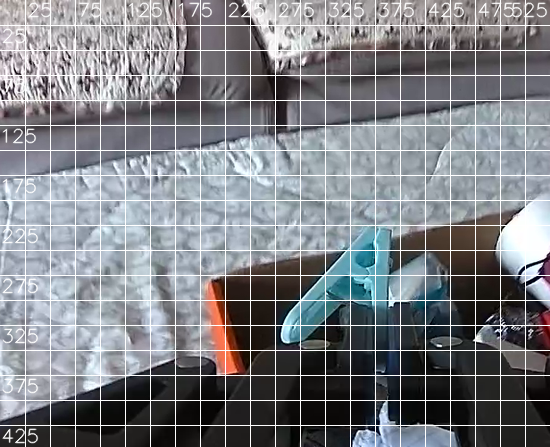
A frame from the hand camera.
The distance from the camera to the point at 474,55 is eighty-five centimetres.
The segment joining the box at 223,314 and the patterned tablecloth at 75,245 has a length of nineteen centimetres.
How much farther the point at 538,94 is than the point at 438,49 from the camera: fourteen centimetres.
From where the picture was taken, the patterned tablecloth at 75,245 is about thirty-five centimetres away.
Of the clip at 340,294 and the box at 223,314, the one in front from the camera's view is the clip.
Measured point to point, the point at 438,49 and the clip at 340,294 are seventy-six centimetres apart.
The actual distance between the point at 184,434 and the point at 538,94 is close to one hundred four centimetres.
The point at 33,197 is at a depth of thirty-eight centimetres.
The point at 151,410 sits eight centimetres from the camera.
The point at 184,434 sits eight centimetres from the camera.
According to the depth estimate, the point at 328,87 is eighty-one centimetres from the camera.
